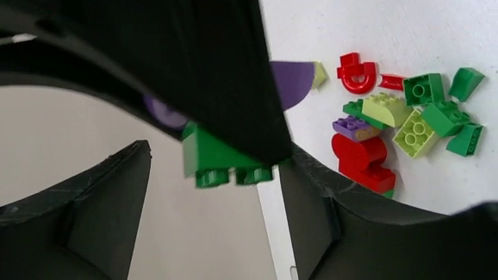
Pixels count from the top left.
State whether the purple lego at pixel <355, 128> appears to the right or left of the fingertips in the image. Right
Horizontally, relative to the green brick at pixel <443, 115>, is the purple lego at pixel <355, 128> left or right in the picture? Left
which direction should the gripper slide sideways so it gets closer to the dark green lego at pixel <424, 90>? Right
